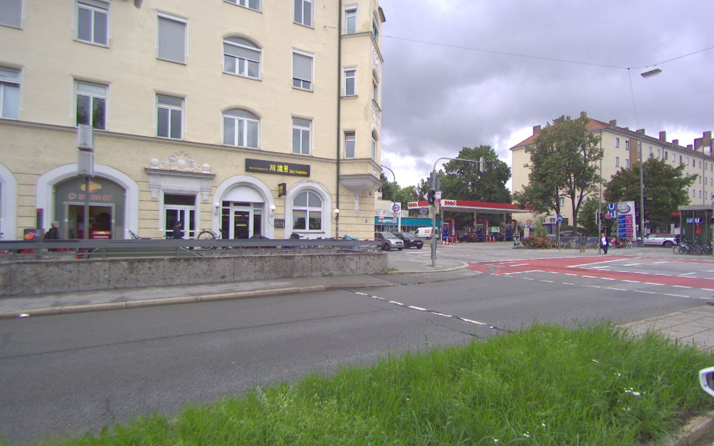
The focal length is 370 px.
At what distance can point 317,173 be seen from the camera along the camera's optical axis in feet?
68.3

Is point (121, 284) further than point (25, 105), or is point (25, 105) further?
point (25, 105)

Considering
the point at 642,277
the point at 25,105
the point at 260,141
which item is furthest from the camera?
the point at 260,141

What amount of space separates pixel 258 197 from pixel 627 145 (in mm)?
62811

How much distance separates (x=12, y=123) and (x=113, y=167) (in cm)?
352

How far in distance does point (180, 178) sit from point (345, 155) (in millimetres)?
8827

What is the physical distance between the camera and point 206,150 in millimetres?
17877

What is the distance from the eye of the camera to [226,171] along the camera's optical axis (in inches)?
722

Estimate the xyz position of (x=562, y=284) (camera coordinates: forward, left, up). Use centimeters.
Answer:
(1064, -595, -171)

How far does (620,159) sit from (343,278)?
62.8 metres

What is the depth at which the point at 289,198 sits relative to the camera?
20.0 metres

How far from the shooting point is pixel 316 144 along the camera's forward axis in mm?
20838

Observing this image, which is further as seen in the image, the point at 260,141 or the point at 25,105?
the point at 260,141

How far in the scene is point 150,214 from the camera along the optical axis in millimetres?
16657

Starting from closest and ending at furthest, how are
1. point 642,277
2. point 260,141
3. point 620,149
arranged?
point 642,277
point 260,141
point 620,149

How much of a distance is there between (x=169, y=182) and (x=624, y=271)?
1944cm

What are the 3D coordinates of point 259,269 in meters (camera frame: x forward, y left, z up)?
(10.77, 2.84, -1.30)

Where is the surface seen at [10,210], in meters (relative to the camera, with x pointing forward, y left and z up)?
(14.27, 13.32, 0.46)

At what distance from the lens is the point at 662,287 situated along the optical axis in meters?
9.79

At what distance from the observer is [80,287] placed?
28.3ft

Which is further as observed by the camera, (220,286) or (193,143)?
(193,143)

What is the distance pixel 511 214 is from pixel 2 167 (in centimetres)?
6795

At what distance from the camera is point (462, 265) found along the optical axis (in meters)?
15.4
